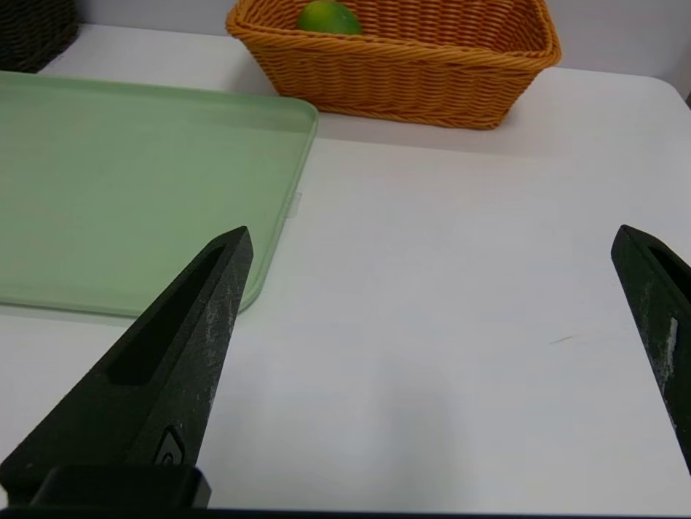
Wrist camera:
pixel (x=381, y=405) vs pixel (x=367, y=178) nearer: Pixel (x=381, y=405)
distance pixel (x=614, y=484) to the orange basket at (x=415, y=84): 34.5 centimetres
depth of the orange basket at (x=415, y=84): 42.5 centimetres
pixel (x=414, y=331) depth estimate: 30.0 centimetres
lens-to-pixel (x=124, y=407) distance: 7.0 centimetres
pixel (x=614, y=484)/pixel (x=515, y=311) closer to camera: Pixel (x=614, y=484)
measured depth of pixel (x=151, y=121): 46.3 centimetres
